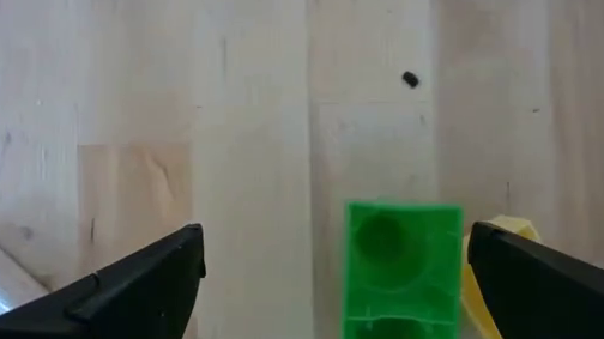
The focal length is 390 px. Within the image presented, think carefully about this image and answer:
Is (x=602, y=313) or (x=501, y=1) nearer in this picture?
(x=602, y=313)

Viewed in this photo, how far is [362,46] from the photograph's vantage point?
0.144 metres

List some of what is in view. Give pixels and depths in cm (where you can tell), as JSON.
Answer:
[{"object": "yellow brick", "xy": [478, 304]}, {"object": "green brick", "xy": [404, 288], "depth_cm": 10.6}]

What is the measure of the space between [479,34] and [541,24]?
0.076 feet

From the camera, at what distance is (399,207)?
0.107 metres

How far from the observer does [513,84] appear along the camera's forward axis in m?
0.143

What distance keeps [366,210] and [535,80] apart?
89 millimetres

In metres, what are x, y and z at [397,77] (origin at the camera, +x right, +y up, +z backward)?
(0.035, 0.034, -0.143)

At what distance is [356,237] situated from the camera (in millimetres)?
108

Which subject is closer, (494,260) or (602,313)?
(602,313)

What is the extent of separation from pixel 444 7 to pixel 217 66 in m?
0.087

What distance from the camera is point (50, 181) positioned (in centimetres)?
14.5

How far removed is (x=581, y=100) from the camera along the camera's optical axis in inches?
5.61

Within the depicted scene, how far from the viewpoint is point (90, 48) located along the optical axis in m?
0.145

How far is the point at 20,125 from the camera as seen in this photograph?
0.145 metres

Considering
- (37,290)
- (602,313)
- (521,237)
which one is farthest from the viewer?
(37,290)

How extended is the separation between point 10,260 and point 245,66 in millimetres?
111

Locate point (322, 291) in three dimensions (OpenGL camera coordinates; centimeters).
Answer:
(0.8, -4.5, -14.3)
